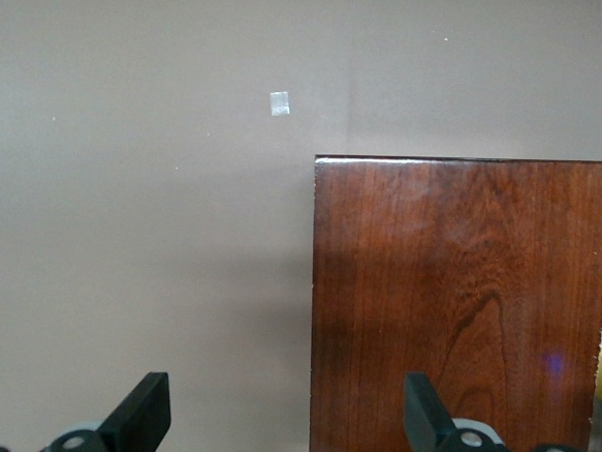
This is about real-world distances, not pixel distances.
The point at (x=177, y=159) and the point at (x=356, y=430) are 41 cm apart.
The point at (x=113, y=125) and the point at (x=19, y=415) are 47 cm apart.
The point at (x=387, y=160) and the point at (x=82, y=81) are 45 cm apart.
